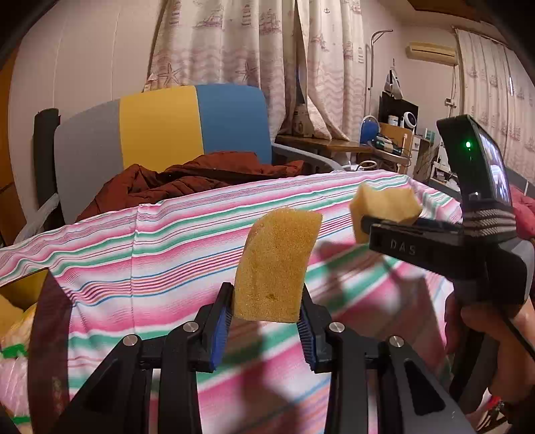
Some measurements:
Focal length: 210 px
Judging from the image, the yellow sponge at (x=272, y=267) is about 6 centimeters long.
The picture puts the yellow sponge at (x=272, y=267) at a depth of 10 centimeters.
